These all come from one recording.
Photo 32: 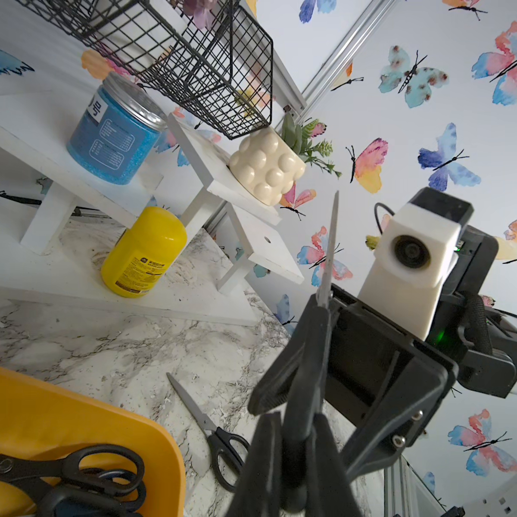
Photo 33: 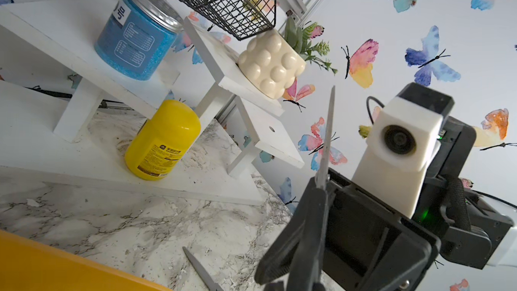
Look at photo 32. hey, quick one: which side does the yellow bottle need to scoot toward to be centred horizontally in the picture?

right

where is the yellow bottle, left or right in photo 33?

left

